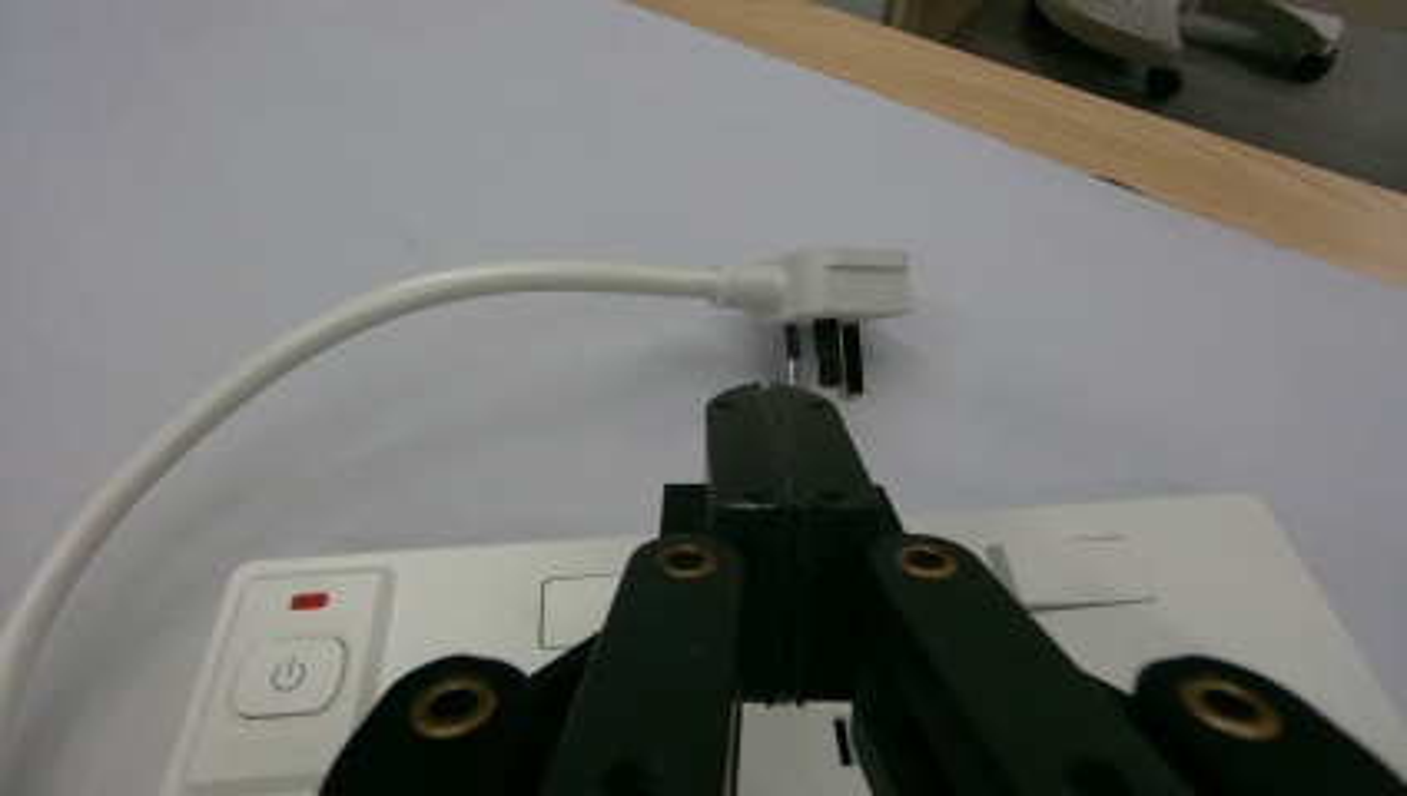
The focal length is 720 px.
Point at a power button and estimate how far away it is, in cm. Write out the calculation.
Position in the image: (290, 671)
Edges: (240, 678), (340, 678)
Span in the image = 340 - 240 = 100 px
Physical span ≈ 1.7 cm
Depth = focal length · physical span / span in the image = 720 · 1.7 / 100 = 12.2 cm
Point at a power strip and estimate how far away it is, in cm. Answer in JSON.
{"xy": [1149, 578], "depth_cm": 14.0}
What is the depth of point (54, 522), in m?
0.173
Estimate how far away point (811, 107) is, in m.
0.286
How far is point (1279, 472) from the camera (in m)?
0.184
